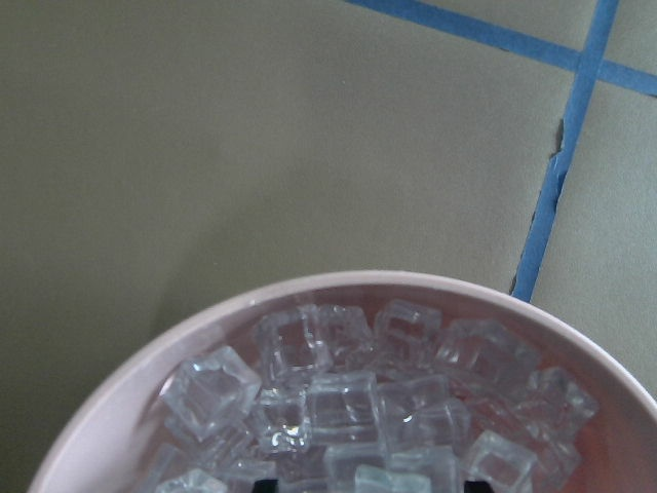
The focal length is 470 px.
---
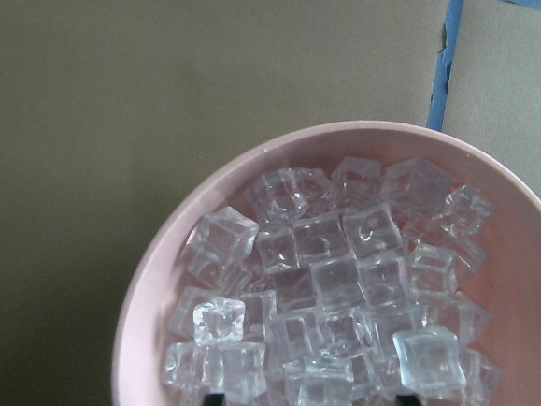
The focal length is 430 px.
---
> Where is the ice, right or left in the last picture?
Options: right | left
right
